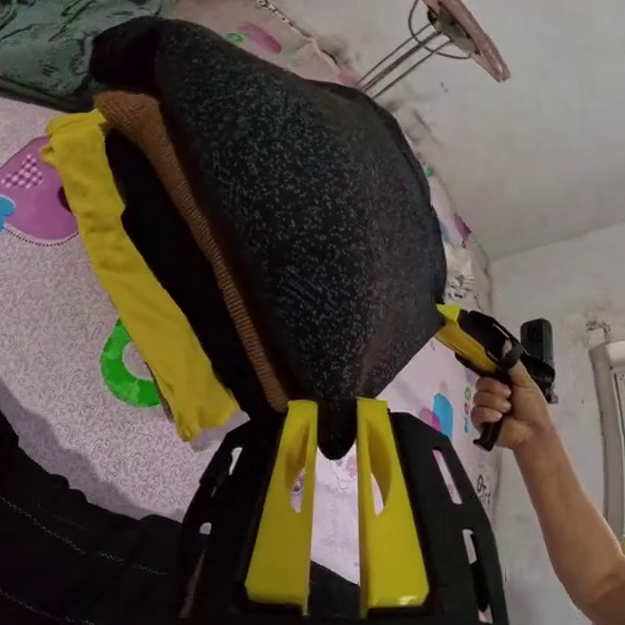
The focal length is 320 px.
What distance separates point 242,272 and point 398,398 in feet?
1.775

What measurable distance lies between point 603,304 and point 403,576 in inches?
53.44

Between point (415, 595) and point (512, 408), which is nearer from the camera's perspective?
point (415, 595)

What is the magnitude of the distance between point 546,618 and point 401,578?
116.3 centimetres

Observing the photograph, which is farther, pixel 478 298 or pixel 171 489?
pixel 478 298

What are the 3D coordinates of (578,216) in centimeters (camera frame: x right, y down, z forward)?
(105.9, -47.9, 104.6)

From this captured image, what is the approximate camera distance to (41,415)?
19.3 centimetres

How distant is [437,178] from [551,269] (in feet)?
1.964

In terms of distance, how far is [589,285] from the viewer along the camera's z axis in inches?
38.75

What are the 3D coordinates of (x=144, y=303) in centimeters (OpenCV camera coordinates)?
(-13.3, -1.3, 24.1)

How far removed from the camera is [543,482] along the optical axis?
25.1 centimetres

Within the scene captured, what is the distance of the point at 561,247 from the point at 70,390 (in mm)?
1614

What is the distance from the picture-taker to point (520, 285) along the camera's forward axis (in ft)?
4.031

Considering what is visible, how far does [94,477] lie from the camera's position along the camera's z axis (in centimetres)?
19.9

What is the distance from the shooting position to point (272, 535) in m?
0.062

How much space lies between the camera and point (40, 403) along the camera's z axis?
19.6cm

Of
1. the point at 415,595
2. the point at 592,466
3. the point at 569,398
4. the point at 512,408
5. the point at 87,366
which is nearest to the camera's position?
the point at 415,595

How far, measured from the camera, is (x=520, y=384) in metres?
0.289

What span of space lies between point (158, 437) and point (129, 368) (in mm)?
65

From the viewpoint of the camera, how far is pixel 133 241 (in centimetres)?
24.7

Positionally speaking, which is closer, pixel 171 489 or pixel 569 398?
pixel 171 489

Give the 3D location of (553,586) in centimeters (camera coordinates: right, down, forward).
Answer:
(76.2, 77.4, 54.5)

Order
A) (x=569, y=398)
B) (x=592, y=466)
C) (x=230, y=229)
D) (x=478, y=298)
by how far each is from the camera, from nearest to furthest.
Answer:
(x=230, y=229)
(x=592, y=466)
(x=569, y=398)
(x=478, y=298)
